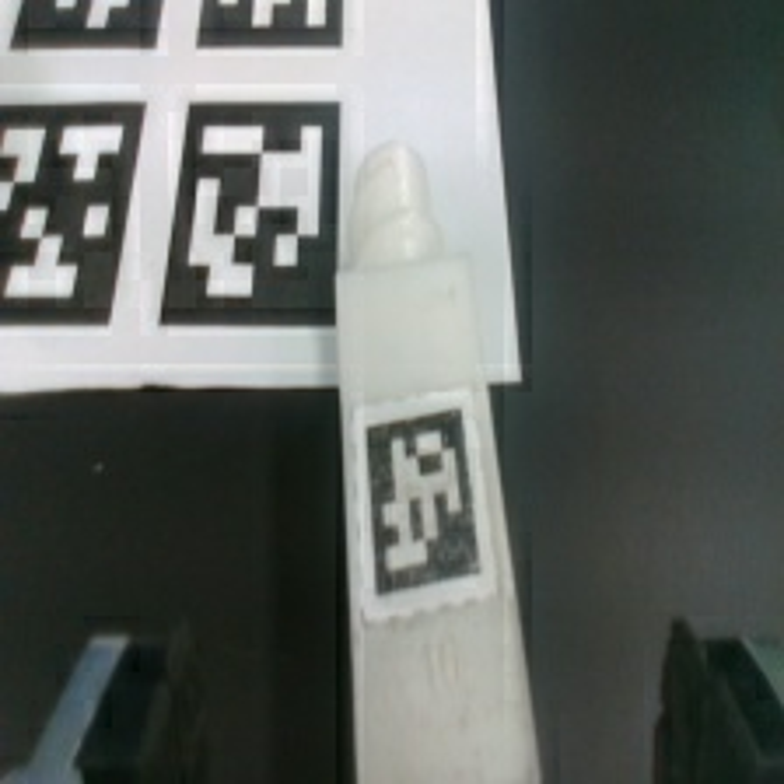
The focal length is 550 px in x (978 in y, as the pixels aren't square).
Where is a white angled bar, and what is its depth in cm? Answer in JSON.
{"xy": [442, 694], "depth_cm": 9.5}
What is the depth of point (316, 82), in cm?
17.9
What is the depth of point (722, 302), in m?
0.156
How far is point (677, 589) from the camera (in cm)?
13.2
